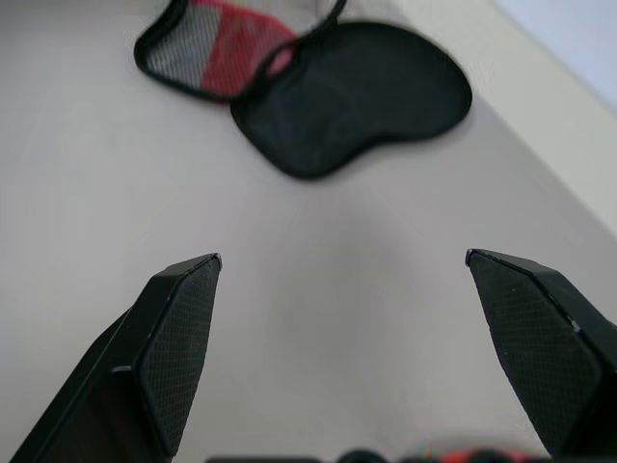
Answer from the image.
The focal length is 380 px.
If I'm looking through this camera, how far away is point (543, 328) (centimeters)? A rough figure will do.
7 cm
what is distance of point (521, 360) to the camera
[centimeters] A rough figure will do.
8 cm
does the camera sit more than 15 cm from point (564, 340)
no
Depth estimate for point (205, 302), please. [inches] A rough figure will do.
4 in
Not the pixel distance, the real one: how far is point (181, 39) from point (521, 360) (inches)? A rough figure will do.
15 in
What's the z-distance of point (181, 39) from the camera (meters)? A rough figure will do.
0.35 m
